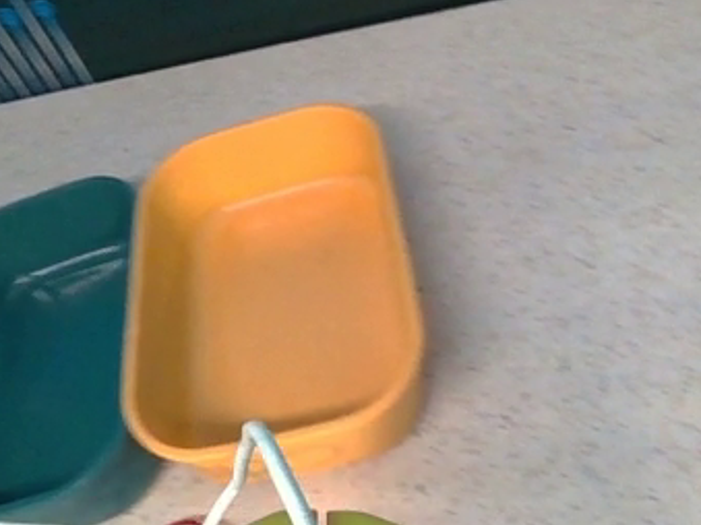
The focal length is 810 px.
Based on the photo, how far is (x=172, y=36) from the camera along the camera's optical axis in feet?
2.372

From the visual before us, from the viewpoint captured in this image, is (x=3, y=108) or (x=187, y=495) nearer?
(x=187, y=495)

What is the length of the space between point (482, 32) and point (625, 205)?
214mm

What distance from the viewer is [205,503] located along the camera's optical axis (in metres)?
0.455

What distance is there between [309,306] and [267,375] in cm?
5.3

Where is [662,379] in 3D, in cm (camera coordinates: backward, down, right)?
(-42.5, 6.0, 16.1)

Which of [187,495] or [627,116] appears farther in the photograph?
[627,116]

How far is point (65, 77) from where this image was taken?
0.769 metres

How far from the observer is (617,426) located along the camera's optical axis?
416mm

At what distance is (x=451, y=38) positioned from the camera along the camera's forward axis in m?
0.649

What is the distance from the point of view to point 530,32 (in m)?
0.624

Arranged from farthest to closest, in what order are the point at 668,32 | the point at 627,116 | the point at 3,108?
the point at 3,108, the point at 668,32, the point at 627,116

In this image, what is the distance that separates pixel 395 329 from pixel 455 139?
0.165 m

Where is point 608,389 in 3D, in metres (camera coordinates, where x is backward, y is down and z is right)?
(-0.430, 0.067, 0.135)

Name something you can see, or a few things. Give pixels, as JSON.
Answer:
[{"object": "white cable", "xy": [276, 472]}]

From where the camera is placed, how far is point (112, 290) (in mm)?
577

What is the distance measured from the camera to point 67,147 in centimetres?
71.3

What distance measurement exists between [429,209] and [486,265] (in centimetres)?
6.4
